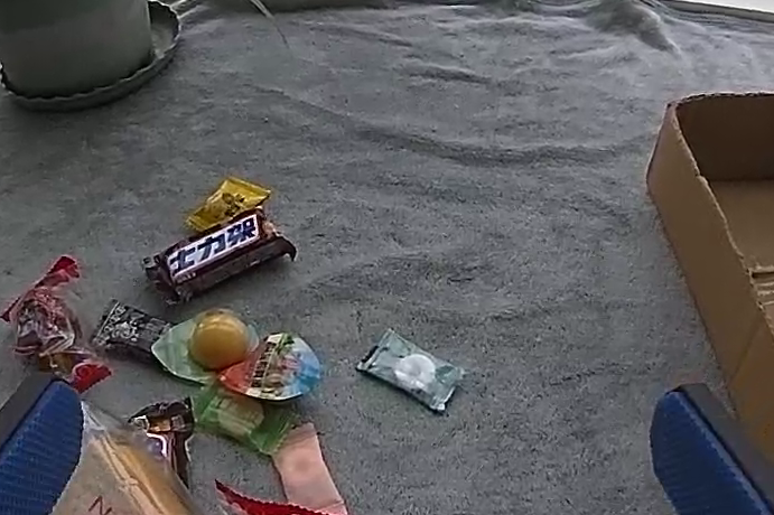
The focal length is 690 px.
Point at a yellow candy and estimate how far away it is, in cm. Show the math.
Position in the image: (230, 204)
Edges: (184, 217), (265, 187)
Apparent size = sqrt((265 - 184)^2 + (217 - 187)^2) = 86 px
Physical size ≈ 5.2 cm
Distance from the camera = focal length * physical size / apparent size = 690 * 5.2 / 86 = 41.7 cm
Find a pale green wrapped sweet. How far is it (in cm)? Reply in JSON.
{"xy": [409, 368], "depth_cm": 31.5}
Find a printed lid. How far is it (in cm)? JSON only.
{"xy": [274, 368], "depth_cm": 29.9}
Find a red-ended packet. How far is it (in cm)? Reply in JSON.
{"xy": [47, 324], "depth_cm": 30.4}
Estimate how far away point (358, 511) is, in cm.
26.7
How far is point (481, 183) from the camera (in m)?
0.41
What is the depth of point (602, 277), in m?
0.35
